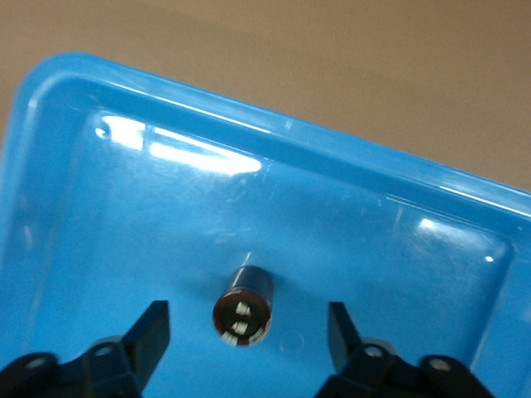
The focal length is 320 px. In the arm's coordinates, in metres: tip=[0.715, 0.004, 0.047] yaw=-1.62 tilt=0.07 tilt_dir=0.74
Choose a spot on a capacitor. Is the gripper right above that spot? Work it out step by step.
Capacitor: pixel (242, 306)
Where the gripper would land: (247, 324)
Gap right in the image ≈ -0.002 m
Gap up in the image ≈ 0.011 m
Image right, in the arm's axes = (cos(yaw), sin(yaw)) = (cos(-1.62), sin(-1.62)) = (-0.049, -0.999)
Image up, in the arm's axes = (-sin(yaw), cos(yaw)) = (0.999, -0.049)
Move = gap right × image right + gap up × image up = -0.002 × (-0.049, -0.999) + 0.011 × (0.999, -0.049) = (0.011, 0.001) m
Target = tip + move = (0.715, 0.004) + (0.011, 0.001) = (0.726, 0.005) m
Distance to move = √(0.011² + 0.001²) = 0.011 m
Lined up (within 0.02 m)? 0.011 < 0.02, so yes
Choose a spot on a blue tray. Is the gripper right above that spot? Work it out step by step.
Blue tray: pixel (250, 124)
Where the gripper would land: (247, 324)
Gap right in the image ≈ 0.002 m
Gap up in the image ≈ 0.104 m
Image right, in the arm's axes = (cos(yaw), sin(yaw)) = (cos(-1.62), sin(-1.62)) = (-0.049, -0.999)
Image up, in the arm's axes = (-sin(yaw), cos(yaw)) = (0.999, -0.049)
Move = gap right × image right + gap up × image up = 0.002 × (-0.049, -0.999) + 0.104 × (0.999, -0.049) = (0.104, -0.007) m
Target = tip + move = (0.715, 0.004) + (0.104, -0.007) = (0.819, -0.003) m
Distance to move = √(0.104² + (-0.007)²) = 0.104 m
Lined up (within 0.02 m)? 0.104 ≥ 0.02, so no
